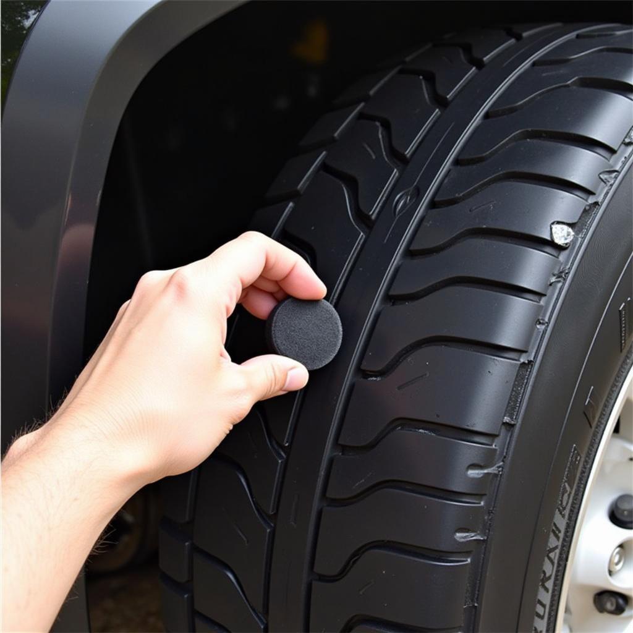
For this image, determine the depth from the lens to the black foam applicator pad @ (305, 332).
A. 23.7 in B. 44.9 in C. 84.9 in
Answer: A
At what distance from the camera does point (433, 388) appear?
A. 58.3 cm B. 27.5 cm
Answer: A
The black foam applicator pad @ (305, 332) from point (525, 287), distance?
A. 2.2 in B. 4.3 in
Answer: B
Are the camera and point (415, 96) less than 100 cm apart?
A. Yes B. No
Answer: A
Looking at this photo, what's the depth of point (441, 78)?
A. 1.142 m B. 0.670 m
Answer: B
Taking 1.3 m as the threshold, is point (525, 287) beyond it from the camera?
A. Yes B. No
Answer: B
